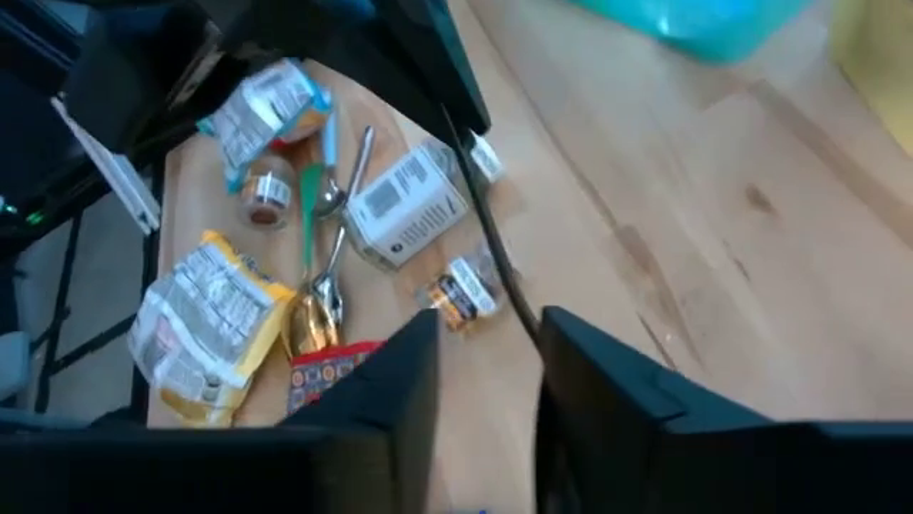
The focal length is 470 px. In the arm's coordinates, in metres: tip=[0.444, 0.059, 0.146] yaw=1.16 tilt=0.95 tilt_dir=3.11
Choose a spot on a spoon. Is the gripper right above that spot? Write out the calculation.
Spoon: at (324, 286)
Spot straight below the gripper: (618, 424)
Error right in the picture: about -0.180 m
Error up in the picture: about 0.102 m
Picture right, in the arm's axes = (cos(yaw), sin(yaw)) = (cos(1.16), sin(1.16)) = (0.399, 0.917)
Picture up, in the arm's axes = (-sin(yaw), cos(yaw)) = (-0.917, 0.399)
Move = error right * picture right + error up * picture up = -0.180 * (0.399, 0.917) + 0.102 * (-0.917, 0.399) = (-0.165, -0.124) m
Target = tip + move = (0.444, 0.059) + (-0.165, -0.124) = (0.279, -0.065) m
Distance to move = sqrt((-0.165)^2 + (-0.124)^2) = 0.206 m
Lined up (within 0.02 m)? 0.206 >= 0.02, so no
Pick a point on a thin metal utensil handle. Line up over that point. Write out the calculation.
Thin metal utensil handle: at (365, 147)
Spot straight below the gripper: (618, 424)
Error right in the picture: about -0.162 m
Error up in the picture: about 0.227 m
Picture right, in the arm's axes = (cos(yaw), sin(yaw)) = (cos(1.16), sin(1.16)) = (0.399, 0.917)
Picture up, in the arm's axes = (-sin(yaw), cos(yaw)) = (-0.917, 0.399)
Move = error right * picture right + error up * picture up = -0.162 * (0.399, 0.917) + 0.227 * (-0.917, 0.399) = (-0.273, -0.058) m
Target = tip + move = (0.444, 0.059) + (-0.273, -0.058) = (0.171, 0.001) m
Distance to move = sqrt((-0.273)^2 + (-0.058)^2) = 0.279 m
Lined up before the move (within 0.02 m)? 0.279 >= 0.02, so no
